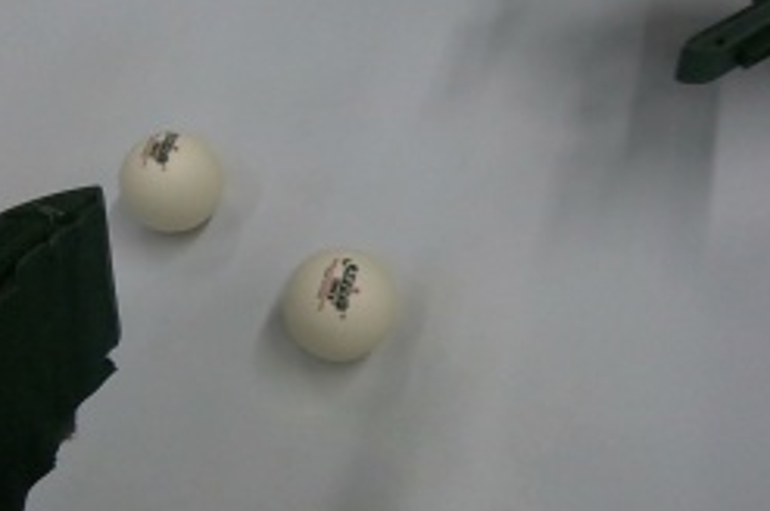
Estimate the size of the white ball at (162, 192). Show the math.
Real size ≈ 3.8 cm
Edge pixels: (137, 218), (207, 147)
Apparent size = √((207 − 137)² + (218 − 147)²) = 100 px
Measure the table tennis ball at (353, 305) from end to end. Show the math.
Real size ≈ 3.9 cm
Edge pixels: (282, 305), (394, 305)
Apparent size = 394 − 282 = 112 px
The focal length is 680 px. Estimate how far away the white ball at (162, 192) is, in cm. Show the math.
Depth = focal length × real size ÷ apparent size = 680 × 3.8 ÷ 100 = 25.8 cm
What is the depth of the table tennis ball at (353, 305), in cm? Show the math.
Depth = focal length × real size ÷ apparent size = 680 × 3.9 ÷ 112 = 23.7 cm
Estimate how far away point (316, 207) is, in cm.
28.8
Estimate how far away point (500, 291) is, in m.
0.269
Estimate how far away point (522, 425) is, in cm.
24.0
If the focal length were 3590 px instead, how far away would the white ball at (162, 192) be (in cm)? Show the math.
Depth = focal length × real size ÷ apparent size = 3590 × 3.8 ÷ 100 = 136.4 cm
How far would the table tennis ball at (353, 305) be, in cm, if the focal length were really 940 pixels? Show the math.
Depth = focal length × real size ÷ apparent size = 940 × 3.9 ÷ 112 = 32.7 cm
